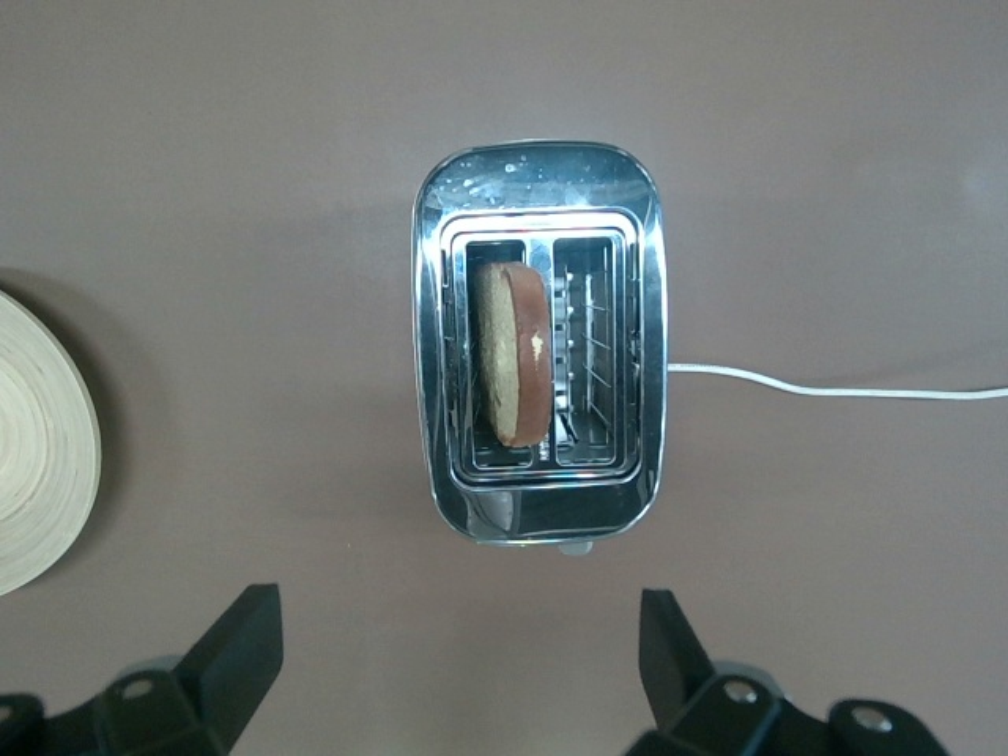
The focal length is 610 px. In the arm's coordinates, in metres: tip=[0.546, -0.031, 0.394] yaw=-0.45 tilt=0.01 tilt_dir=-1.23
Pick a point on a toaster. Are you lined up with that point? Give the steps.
Toaster: at (536, 175)
Going straight down, the gripper lands at: (484, 430)
Gap right in the picture ≈ 0.035 m
Gap up in the picture ≈ 0.153 m
Picture right, in the arm's axes = (cos(yaw), sin(yaw)) = (cos(-0.45), sin(-0.45)) = (0.900, -0.435)
Picture up, in the arm's axes = (-sin(yaw), cos(yaw)) = (0.435, 0.900)
Move = gap right × picture right + gap up × picture up = 0.035 × (0.900, -0.435) + 0.153 × (0.435, 0.900) = (0.098, 0.122) m
Target = tip + move = (0.546, -0.031) + (0.098, 0.122) = (0.644, 0.091) m
Length of the move = √(0.098² + 0.122²) = 0.156 m
Lined up (within 0.02 m)? 0.156 ≥ 0.02, so no
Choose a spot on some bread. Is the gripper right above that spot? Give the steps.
Bread: at (512, 352)
Going straight down, the gripper lands at: (484, 430)
Gap right in the picture ≈ 0.018 m
Gap up in the picture ≈ 0.053 m
Picture right, in the arm's axes = (cos(yaw), sin(yaw)) = (cos(-0.45), sin(-0.45)) = (0.900, -0.435)
Picture up, in the arm's axes = (-sin(yaw), cos(yaw)) = (0.435, 0.900)
Move = gap right × picture right + gap up × picture up = 0.018 × (0.900, -0.435) + 0.053 × (0.435, 0.900) = (0.039, 0.040) m
Target = tip + move = (0.546, -0.031) + (0.039, 0.040) = (0.585, 0.009) m
Length of the move = √(0.039² + 0.040²) = 0.056 m
Lined up (within 0.02 m)? 0.056 ≥ 0.02, so no
